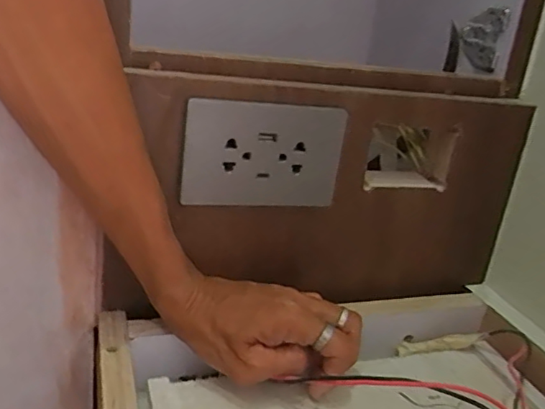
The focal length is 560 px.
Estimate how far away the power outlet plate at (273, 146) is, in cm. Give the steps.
Opposite edges: (182, 152), (341, 152)
Physical span ≈ 11.5 cm
Span in pixels = 341 - 182 = 159 px
Depth = focal length * physical span / span in pixels = 560 * 11.5 / 159 = 40.5 cm
